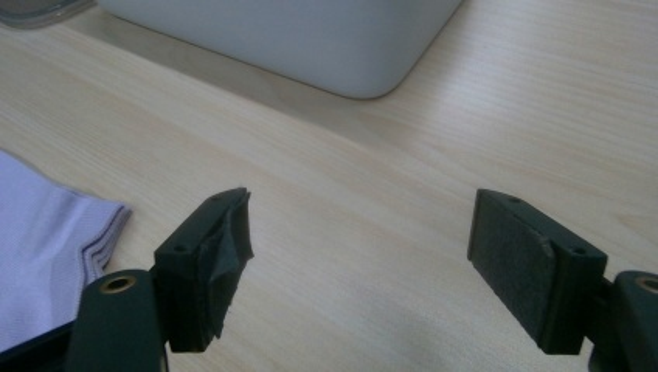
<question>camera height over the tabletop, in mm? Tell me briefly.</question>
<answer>The camera is 151 mm above the tabletop.</answer>
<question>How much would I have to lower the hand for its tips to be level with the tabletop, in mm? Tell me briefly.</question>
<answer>To bring its tips level with the tabletop, the hand must descend 53 mm.</answer>
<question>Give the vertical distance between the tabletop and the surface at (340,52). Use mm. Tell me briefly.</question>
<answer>The surface at (340,52) is 34 mm above the tabletop.</answer>
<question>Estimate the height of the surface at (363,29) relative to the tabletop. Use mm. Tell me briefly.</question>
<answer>Relative to the tabletop, the height of the surface at (363,29) is 51 mm.</answer>
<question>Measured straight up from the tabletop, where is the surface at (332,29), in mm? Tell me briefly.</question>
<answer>Relative to the tabletop, the height of the surface at (332,29) is 48 mm.</answer>
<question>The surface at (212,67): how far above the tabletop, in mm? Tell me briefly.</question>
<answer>Relative to the tabletop, the height of the surface at (212,67) is 0 mm.</answer>
